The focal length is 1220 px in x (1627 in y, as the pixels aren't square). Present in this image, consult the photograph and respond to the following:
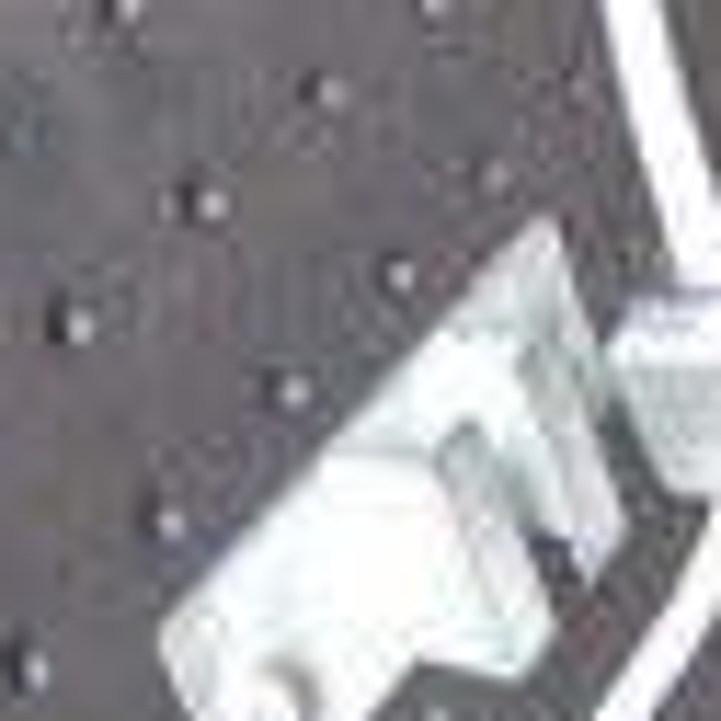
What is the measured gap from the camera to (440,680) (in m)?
0.190

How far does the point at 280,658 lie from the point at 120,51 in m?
0.067

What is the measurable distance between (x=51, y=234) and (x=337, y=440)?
0.161 ft

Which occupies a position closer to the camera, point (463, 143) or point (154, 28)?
point (154, 28)

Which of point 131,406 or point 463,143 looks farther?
point 463,143

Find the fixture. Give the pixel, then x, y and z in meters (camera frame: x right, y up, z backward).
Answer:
[406,577], at (0.007, -0.023, -0.174)

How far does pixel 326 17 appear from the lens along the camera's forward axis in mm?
179

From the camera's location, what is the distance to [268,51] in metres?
0.173

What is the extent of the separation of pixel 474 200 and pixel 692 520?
6.9 cm

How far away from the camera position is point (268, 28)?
17.3 centimetres

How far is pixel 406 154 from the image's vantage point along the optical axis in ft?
0.613

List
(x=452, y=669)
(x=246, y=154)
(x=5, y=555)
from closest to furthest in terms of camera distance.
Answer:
(x=5, y=555) → (x=246, y=154) → (x=452, y=669)

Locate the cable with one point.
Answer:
[680,131]

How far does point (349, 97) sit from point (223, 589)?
58mm

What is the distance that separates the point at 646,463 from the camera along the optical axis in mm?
217

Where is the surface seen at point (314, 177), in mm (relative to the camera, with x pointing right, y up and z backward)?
(-7, 20, -177)

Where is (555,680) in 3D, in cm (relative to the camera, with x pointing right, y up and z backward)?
(3.3, -4.1, -20.4)

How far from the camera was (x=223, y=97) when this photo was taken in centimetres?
16.9

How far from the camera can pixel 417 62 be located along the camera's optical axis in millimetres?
188
